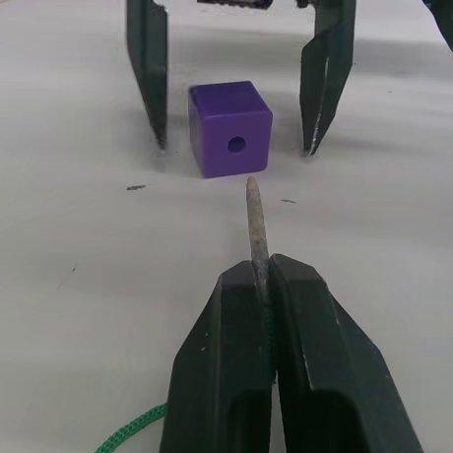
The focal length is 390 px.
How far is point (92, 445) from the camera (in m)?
0.090
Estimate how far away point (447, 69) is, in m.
0.261
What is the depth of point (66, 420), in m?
0.094
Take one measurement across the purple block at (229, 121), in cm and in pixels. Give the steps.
Real size ≈ 4.0 cm
Edges: (227, 83), (234, 174)
Apparent size = sqrt((234 - 227)^2 + (174 - 83)^2) = 91 px
